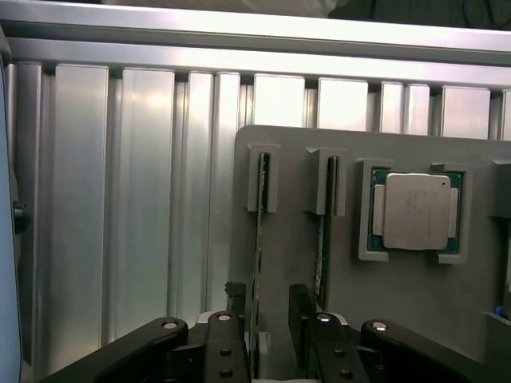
What gripper opening do I need for the square silver processor? I need it in mm.
38
Checking: how far is the grey plastic holder tray at column 435, row 294 from the square silver processor at column 417, row 199? I need it in mm.
64
